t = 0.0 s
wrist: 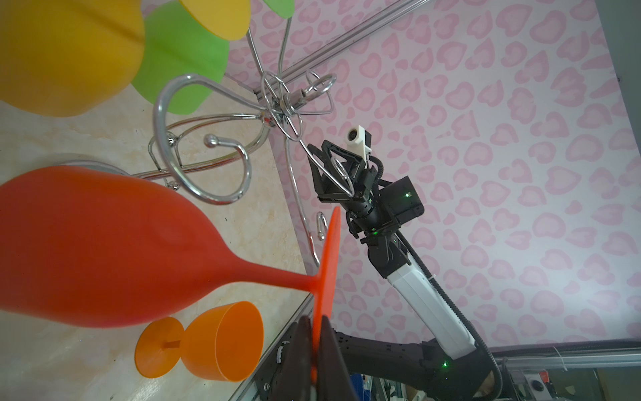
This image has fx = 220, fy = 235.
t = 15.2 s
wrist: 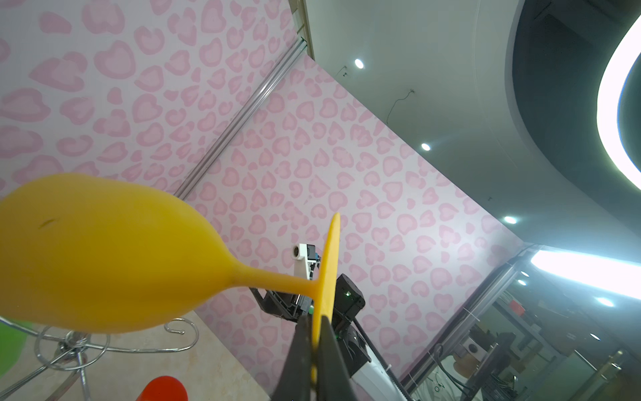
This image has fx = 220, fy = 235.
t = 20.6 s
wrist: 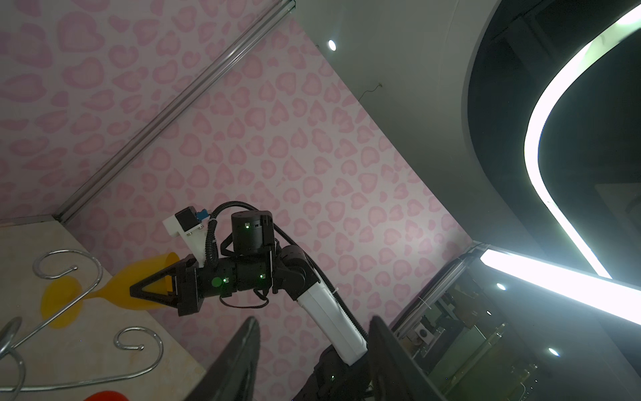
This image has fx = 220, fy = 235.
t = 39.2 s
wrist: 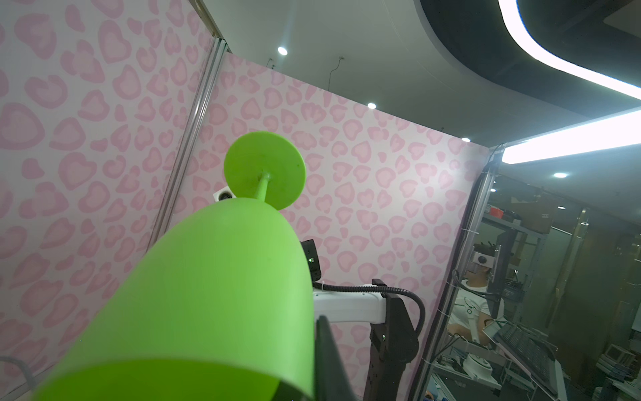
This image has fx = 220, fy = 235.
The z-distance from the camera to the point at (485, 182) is 76.5 cm.
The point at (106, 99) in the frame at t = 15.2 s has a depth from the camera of 47.5 cm.
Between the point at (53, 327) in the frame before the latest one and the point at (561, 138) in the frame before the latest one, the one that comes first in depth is the point at (53, 327) in the frame before the latest one.
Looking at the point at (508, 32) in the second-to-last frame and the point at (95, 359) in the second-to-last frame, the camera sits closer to the point at (95, 359) in the second-to-last frame.
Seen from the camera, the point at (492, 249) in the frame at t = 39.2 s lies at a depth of 74.7 cm.
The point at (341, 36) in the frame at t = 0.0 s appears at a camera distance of 72.8 cm.
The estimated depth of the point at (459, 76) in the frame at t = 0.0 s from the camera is 65.8 cm.
